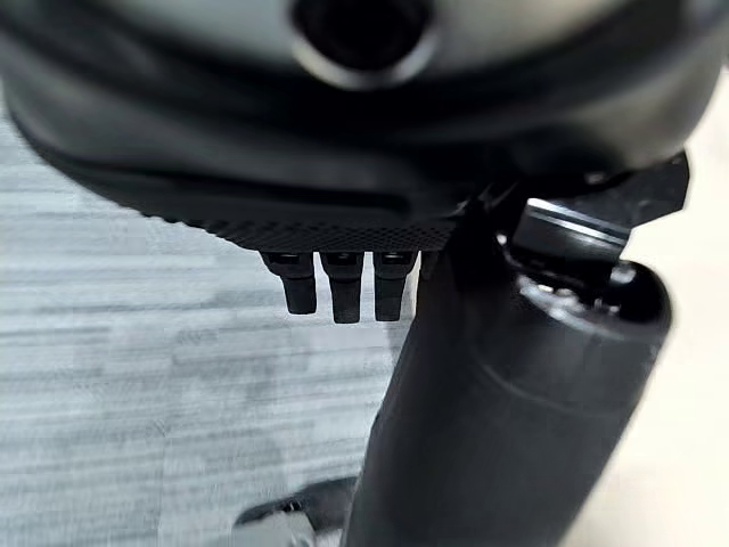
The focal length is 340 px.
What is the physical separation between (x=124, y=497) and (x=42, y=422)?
0.560 ft

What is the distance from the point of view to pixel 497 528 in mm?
66

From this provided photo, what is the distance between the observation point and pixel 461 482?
6.5cm

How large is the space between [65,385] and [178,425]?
0.184 m

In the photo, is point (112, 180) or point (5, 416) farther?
point (5, 416)

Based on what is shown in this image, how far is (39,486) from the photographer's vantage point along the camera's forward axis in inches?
19.45

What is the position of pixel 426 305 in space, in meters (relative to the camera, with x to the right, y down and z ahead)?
(0.009, 0.004, 0.068)

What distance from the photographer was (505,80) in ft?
0.146

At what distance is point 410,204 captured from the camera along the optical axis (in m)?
0.062

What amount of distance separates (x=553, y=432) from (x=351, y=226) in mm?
53

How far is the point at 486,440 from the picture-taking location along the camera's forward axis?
6.1cm

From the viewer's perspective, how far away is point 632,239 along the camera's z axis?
250 mm

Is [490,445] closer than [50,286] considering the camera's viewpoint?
Yes

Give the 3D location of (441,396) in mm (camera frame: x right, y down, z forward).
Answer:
(11, 20, 64)

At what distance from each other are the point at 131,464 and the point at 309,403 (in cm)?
27.4

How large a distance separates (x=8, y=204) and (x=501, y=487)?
0.877 meters

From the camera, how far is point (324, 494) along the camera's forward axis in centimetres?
55.5

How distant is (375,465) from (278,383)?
54.8 cm

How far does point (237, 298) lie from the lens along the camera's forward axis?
0.612 m

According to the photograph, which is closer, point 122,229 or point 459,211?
point 459,211

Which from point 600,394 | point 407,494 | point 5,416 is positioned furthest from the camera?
point 5,416

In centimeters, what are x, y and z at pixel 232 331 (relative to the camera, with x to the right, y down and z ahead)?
(-25.6, 7.7, 59.7)

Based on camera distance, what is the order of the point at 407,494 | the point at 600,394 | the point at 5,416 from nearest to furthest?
the point at 600,394 < the point at 407,494 < the point at 5,416
